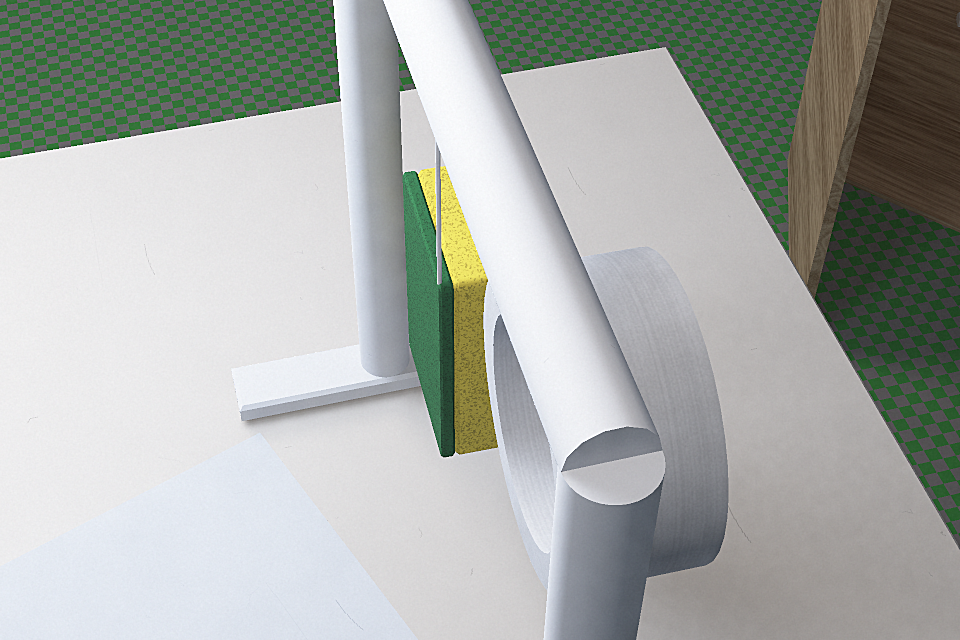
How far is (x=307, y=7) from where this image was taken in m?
2.571

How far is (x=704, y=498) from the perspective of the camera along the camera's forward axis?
1.404 ft

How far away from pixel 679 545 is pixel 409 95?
57.0 cm

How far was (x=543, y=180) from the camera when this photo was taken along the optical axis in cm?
42.0

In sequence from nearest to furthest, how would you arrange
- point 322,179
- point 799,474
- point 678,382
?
point 678,382
point 799,474
point 322,179

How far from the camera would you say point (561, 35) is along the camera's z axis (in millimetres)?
2525

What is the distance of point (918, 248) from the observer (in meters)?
2.189

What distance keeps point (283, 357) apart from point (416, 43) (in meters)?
0.371

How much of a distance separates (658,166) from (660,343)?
1.647 feet

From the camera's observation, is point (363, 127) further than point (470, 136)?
Yes

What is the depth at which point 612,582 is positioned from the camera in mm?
381

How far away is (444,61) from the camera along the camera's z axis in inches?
17.73

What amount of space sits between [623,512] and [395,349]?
41.9cm

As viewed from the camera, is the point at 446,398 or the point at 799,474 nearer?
the point at 446,398

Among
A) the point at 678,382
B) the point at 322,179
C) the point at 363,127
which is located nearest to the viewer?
the point at 678,382

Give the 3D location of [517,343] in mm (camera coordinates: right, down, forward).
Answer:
(10, 6, 386)

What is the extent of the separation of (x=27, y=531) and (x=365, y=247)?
21.7 centimetres

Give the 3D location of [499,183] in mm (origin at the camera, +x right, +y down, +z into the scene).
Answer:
(5, -38, 413)

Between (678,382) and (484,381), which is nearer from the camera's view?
(678,382)

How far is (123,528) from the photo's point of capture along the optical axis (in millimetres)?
731

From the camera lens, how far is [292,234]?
34.28 inches

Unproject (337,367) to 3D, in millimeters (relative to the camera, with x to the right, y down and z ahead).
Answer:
(-75, 25, 786)

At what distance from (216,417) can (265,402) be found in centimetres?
2.9
